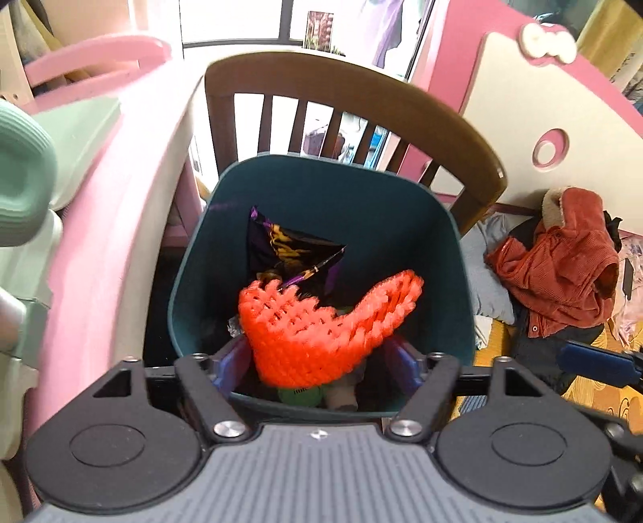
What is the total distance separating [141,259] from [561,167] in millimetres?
803

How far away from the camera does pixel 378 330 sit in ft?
0.37

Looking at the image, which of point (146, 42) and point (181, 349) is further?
point (146, 42)

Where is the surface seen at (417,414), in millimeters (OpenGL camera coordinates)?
(24, -35, -64)

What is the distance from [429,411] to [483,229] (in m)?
0.67

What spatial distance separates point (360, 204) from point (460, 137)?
0.16 m

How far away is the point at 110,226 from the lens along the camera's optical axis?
0.678 feet

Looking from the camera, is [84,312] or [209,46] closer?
[84,312]

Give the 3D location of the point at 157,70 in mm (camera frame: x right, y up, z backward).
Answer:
(-243, 302, -337)

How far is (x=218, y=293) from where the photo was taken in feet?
0.93

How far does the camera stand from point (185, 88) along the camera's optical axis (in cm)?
31.9

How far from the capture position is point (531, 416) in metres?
0.05

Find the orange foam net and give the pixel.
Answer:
[322, 326]

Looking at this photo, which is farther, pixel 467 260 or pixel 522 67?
pixel 467 260

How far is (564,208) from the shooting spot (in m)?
0.43

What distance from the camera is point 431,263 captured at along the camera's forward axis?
0.28m

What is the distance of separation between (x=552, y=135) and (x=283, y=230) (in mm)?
593

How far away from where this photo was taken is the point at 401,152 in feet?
1.29

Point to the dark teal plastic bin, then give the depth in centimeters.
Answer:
(402,225), 31.7 centimeters
